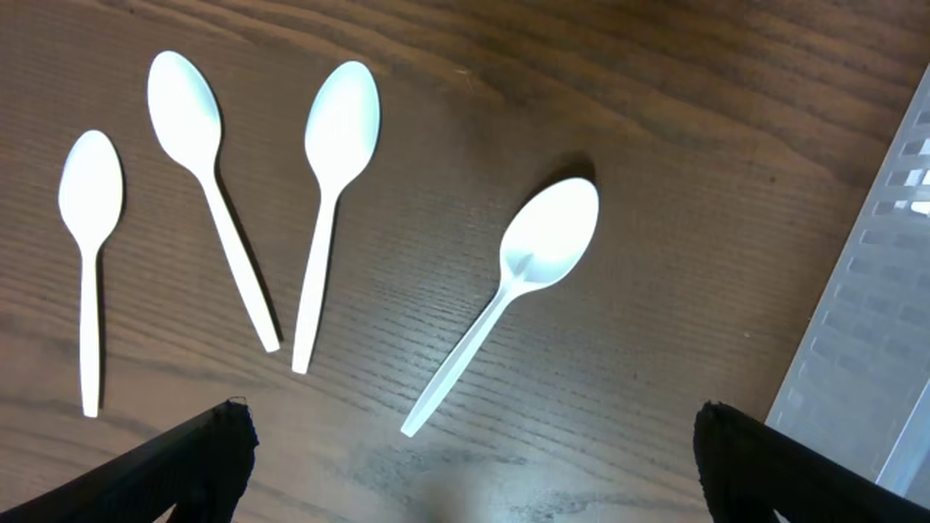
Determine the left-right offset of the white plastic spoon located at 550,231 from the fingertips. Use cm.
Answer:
3.9 cm to the right
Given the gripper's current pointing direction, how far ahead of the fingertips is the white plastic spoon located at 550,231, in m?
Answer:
0.141 m
